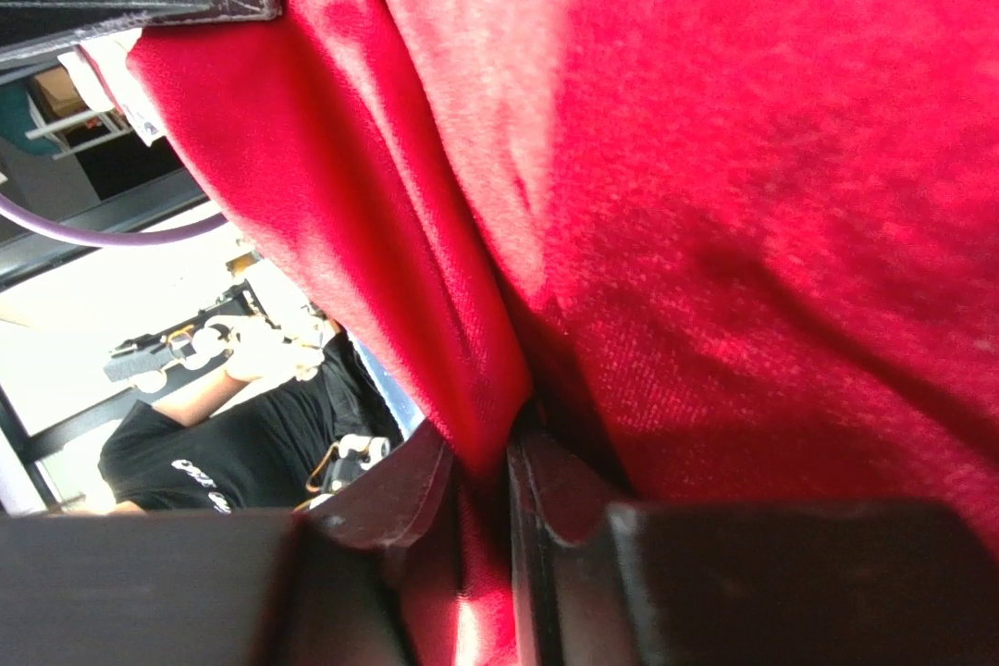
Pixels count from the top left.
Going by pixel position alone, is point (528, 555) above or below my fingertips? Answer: below
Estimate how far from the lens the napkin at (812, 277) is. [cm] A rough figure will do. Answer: 7 centimeters
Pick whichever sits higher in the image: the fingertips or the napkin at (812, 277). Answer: the napkin at (812, 277)
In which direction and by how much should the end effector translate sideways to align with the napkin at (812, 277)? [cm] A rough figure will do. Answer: right by 4 centimeters
